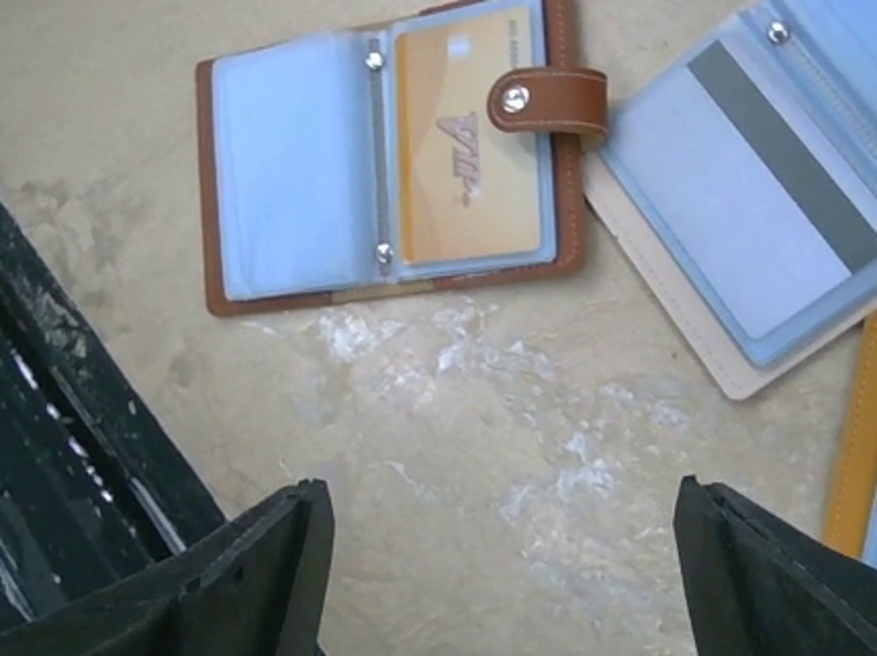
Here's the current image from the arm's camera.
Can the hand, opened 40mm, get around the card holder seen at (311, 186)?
No
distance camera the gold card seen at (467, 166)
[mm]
309mm or so.
